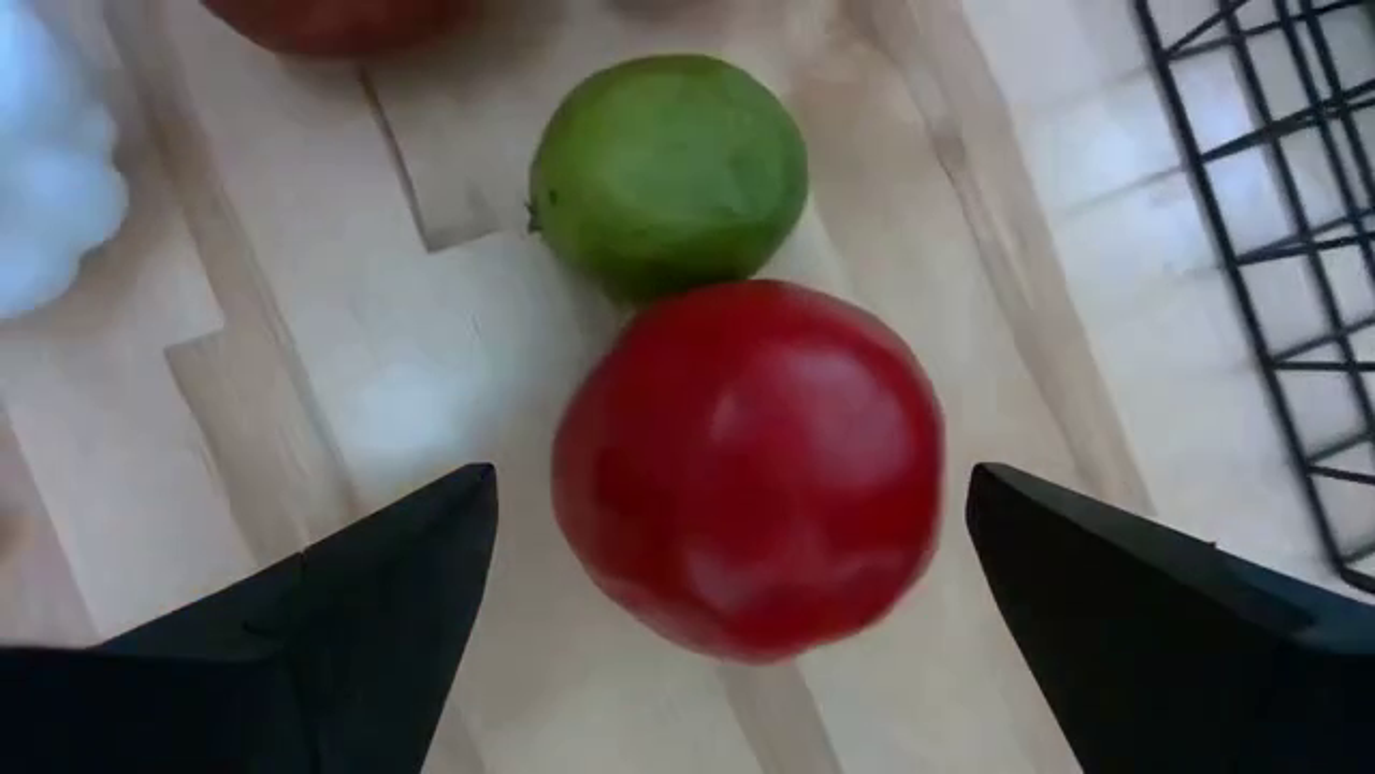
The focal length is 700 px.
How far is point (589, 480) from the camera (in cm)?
11.0
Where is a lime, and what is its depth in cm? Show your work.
Position in the image: (669, 175)
Edge pixels: (565, 99), (772, 254)
Apparent size = √((772 − 565)² + (254 − 99)²) = 259 px
Actual size ≈ 4.6 cm
Depth = focal length × actual size ÷ apparent size = 700 × 4.6 ÷ 259 = 12.4 cm
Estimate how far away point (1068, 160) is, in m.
0.179
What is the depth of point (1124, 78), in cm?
18.3
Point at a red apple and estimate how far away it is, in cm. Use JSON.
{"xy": [748, 465], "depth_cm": 9.9}
